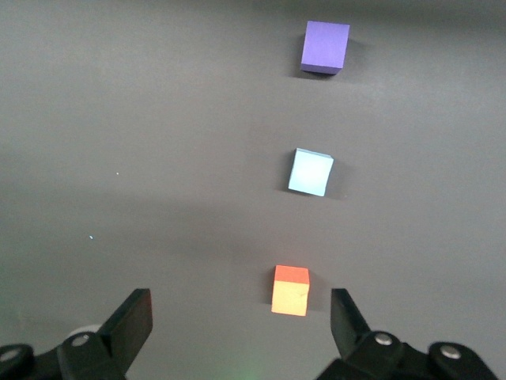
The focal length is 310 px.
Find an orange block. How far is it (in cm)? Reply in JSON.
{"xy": [290, 292], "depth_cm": 53.1}
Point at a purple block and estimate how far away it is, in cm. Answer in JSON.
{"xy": [326, 41], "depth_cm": 44.2}
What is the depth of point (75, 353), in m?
0.101
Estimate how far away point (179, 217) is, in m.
0.590
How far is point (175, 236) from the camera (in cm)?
59.9
